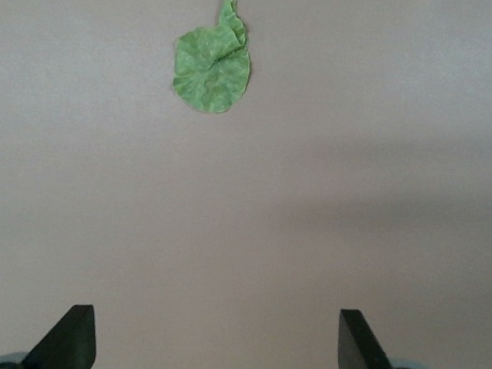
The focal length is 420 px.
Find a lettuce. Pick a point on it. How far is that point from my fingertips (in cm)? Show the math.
Where the fingertips would meet: pixel (218, 329), depth ≈ 16.4 cm
Lettuce: pixel (212, 70), depth ≈ 56.1 cm
Forward = object depth - fingertip depth = 56.1 - 16.4 = 39.7 cm
Right of the fingertips ≈ -3.3 cm
Down from the fingertips ≈ -20.1 cm
Straight-line distance = √(forward² + right² + down²) = √(39.7² + (-3.3)² + (-20.1)²) = 44.6 cm
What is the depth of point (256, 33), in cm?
55.8
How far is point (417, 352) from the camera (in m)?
0.628
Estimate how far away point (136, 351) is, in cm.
62.9
